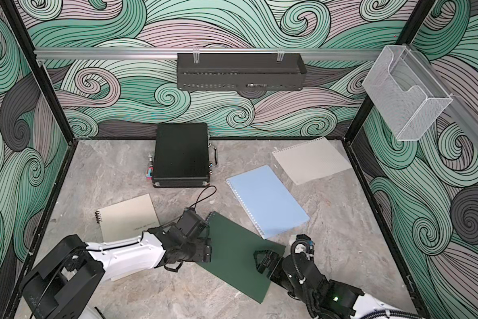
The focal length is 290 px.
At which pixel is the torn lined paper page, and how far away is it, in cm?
(308, 161), 116.5 cm
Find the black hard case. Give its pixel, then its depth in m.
(182, 150), 1.141 m
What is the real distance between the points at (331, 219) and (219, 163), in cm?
44.4
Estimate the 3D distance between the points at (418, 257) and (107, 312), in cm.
94.0
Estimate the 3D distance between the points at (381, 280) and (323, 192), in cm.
32.3
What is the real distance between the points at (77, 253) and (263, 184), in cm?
74.8
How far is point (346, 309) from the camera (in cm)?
57.9
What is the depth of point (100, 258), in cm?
48.9
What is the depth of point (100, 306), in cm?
81.7
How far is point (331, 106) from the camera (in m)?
1.175
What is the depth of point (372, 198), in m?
1.112
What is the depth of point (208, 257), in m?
0.802
